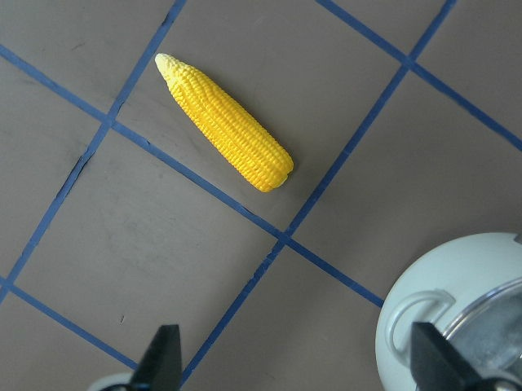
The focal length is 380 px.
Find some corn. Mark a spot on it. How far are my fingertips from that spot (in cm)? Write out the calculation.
Where the fingertips would meet: at (292, 332), depth ≈ 16.0 cm
Corn: at (238, 136), depth ≈ 37.7 cm
Ahead = object depth - fingertip depth = 37.7 - 16.0 = 21.7 cm
Right of the fingertips ≈ -3.8 cm
Down from the fingertips ≈ -11.7 cm
Distance = sqrt(ahead^2 + right^2 + down^2) = sqrt(21.7^2 + (-3.8)^2 + (-11.7)^2) = 24.9 cm
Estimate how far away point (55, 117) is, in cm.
42.3
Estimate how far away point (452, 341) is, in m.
0.297
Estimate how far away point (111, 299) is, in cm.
45.1
